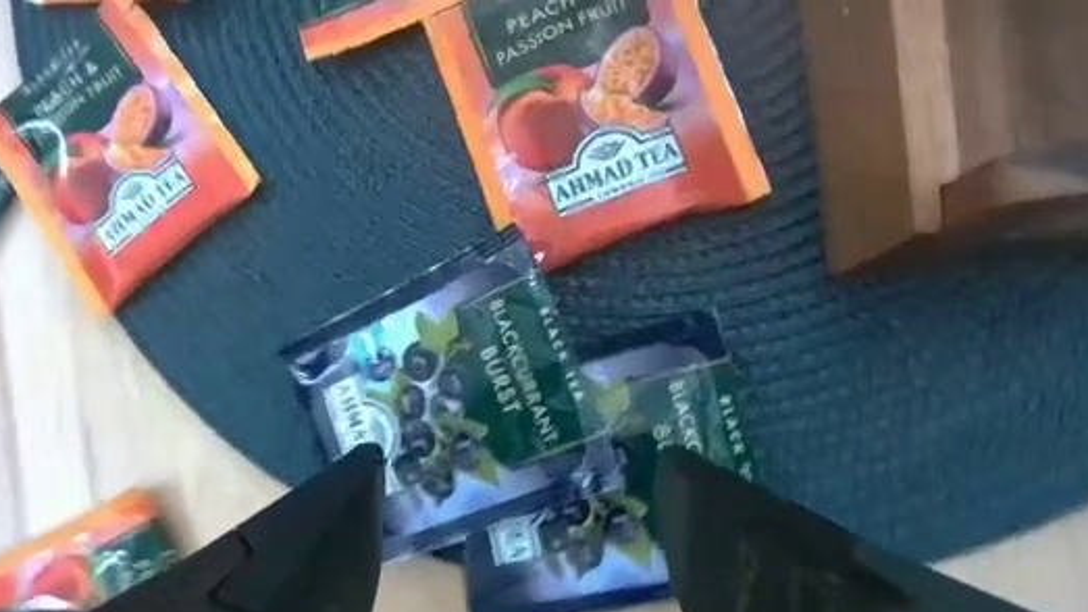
Give me the width of the dark blackcurrant sachet @ (435, 373), please. Measure in cm. Number only.
6.9
In the actual world, the orange tea sachet @ (587, 86) is how far from the dark blackcurrant sachet @ (435, 373)? Measure in cm. Number only.
8.1
What's the distance to the orange tea sachet @ (587, 86) from the camera position? Measure in cm. Number only.
16.9
